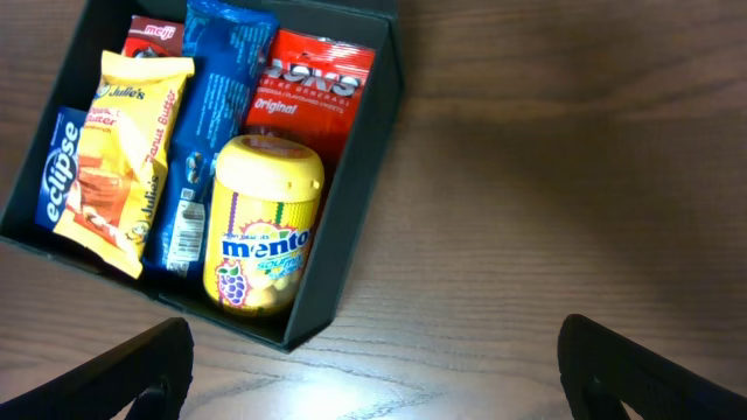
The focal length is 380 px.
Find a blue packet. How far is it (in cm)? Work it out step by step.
Pixel: (61, 167)
Endpoints: (46, 228), (75, 110)
Span in the image = √((75 − 46)² + (228 − 110)²) = 122 px
True span ≈ 7.4 cm
Distance = focal length × true span ÷ span in the image = 380 × 7.4 ÷ 122 = 23.0 cm
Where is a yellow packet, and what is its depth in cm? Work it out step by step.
Pixel: (105, 222)
Endpoints: (97, 254), (148, 58)
Span in the image = √((148 − 97)² + (254 − 58)²) = 203 px
True span ≈ 11.4 cm
Distance = focal length × true span ÷ span in the image = 380 × 11.4 ÷ 203 = 21.3 cm
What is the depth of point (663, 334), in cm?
22.8
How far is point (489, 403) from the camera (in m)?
0.239
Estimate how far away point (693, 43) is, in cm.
24.9
